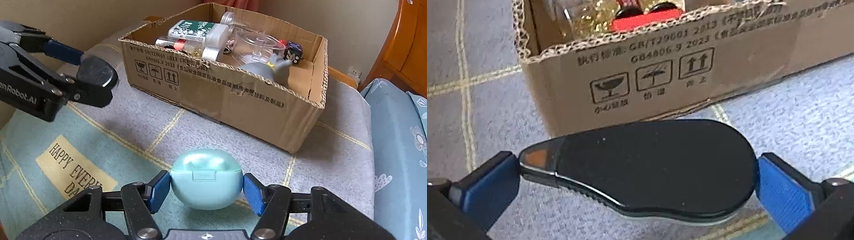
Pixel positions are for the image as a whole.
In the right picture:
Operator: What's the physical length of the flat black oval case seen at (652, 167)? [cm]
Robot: 8.1 centimetres.
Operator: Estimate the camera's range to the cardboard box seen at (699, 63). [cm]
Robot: 22.5 centimetres.
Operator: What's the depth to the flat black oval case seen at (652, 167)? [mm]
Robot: 138 millimetres.
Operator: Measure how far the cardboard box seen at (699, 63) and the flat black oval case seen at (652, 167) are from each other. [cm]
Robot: 9.8 centimetres.
